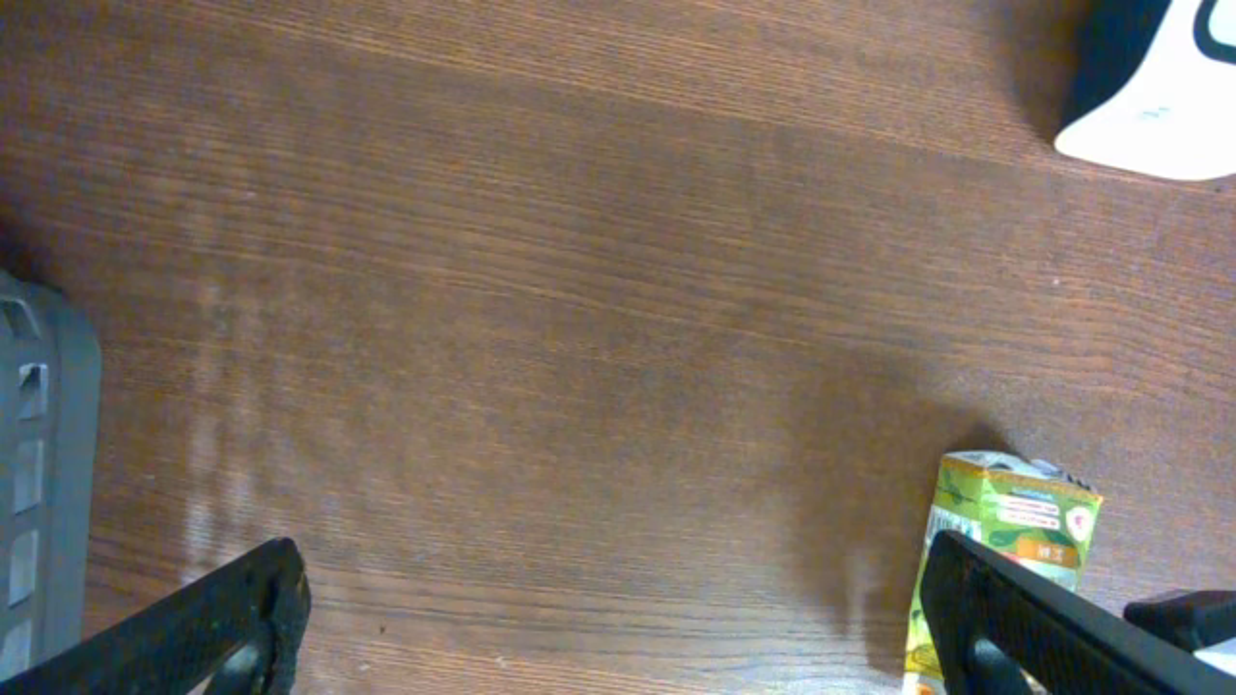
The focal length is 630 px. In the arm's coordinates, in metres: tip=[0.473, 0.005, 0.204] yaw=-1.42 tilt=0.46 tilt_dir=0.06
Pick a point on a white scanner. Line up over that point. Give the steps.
White scanner: at (1151, 103)
Where the gripper would land: (599, 420)
Offset right in the picture ≈ 0.233 m
Offset up in the picture ≈ 0.141 m
Picture right, in the arm's axes = (cos(yaw), sin(yaw)) = (cos(-1.42), sin(-1.42)) = (0.150, -0.989)
Picture up, in the arm's axes = (-sin(yaw), cos(yaw)) = (0.989, 0.150)
Move = offset right × picture right + offset up × picture up = 0.233 × (0.150, -0.989) + 0.141 × (0.989, 0.150) = (0.174, -0.209) m
Target = tip + move = (0.473, 0.005) + (0.174, -0.209) = (0.647, -0.204) m
Length of the move = √(0.174² + (-0.209)²) = 0.272 m
Lined up before moving (within 0.02 m)? 0.272 ≥ 0.02, so no
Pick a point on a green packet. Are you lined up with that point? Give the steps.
Green packet: at (1011, 500)
Where the gripper would land: (599, 420)
Offset right in the picture ≈ 0.179 m
Offset up in the picture ≈ -0.030 m
Picture right, in the arm's axes = (cos(yaw), sin(yaw)) = (cos(-1.42), sin(-1.42)) = (0.150, -0.989)
Picture up, in the arm's axes = (-sin(yaw), cos(yaw)) = (0.989, 0.150)
Move = offset right × picture right + offset up × picture up = 0.179 × (0.150, -0.989) + (-0.030) × (0.989, 0.150) = (-0.003, -0.182) m
Target = tip + move = (0.473, 0.005) + (-0.003, -0.182) = (0.470, -0.177) m
Length of the move = √((-0.003)² + (-0.182)²) = 0.182 m
Lined up (within 0.02 m)? 0.182 ≥ 0.02, so no
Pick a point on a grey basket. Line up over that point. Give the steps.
Grey basket: at (49, 346)
Where the gripper would land: (599, 420)
Offset right in the picture ≈ -0.231 m
Offset up in the picture ≈ 0.034 m
Picture right, in the arm's axes = (cos(yaw), sin(yaw)) = (cos(-1.42), sin(-1.42)) = (0.150, -0.989)
Picture up, in the arm's axes = (-sin(yaw), cos(yaw)) = (0.989, 0.150)
Move = offset right × picture right + offset up × picture up = -0.231 × (0.150, -0.989) + 0.034 × (0.989, 0.150) = (-0.001, 0.234) m
Target = tip + move = (0.473, 0.005) + (-0.001, 0.234) = (0.472, 0.239) m
Length of the move = √((-0.001)² + 0.234²) = 0.234 m
Lined up before moving (within 0.02 m)? 0.234 ≥ 0.02, so no
